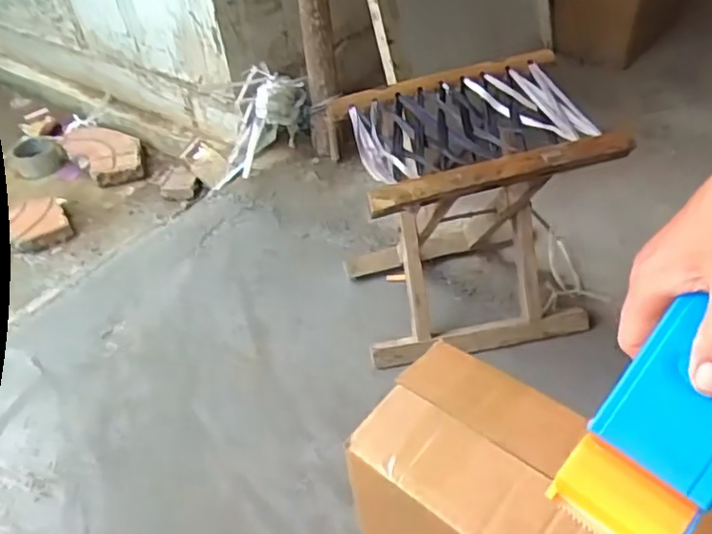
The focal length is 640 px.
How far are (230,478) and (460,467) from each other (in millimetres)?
346

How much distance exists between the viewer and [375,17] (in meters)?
0.86

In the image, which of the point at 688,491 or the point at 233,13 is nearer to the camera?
the point at 688,491

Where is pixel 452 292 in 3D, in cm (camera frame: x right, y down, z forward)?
(13.2, 3.5, 88.0)

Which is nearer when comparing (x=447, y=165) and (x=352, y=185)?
(x=447, y=165)

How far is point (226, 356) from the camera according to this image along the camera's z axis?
825mm

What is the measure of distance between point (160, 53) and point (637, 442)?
1.07 m

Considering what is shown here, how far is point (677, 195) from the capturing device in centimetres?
110.6

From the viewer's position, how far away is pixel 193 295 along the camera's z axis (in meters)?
0.91

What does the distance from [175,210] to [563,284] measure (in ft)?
2.18

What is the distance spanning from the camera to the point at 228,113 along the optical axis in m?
1.12

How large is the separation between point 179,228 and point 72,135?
1.495ft

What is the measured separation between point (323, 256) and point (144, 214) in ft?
1.24

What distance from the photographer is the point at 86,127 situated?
1310 mm

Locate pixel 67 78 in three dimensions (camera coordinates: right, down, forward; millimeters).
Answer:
(-634, -413, 1404)

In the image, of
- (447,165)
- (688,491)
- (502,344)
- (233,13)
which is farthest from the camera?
(233,13)

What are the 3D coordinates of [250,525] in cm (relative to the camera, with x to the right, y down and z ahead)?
(-10.9, 26.6, 65.7)

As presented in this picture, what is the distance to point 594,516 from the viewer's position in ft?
1.00

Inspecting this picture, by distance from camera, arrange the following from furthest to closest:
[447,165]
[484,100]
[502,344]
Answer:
[502,344]
[484,100]
[447,165]

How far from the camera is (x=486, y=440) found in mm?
450

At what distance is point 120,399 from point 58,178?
2.045 ft

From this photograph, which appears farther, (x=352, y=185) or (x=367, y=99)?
(x=352, y=185)

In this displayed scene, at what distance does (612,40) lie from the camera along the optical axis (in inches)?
50.56
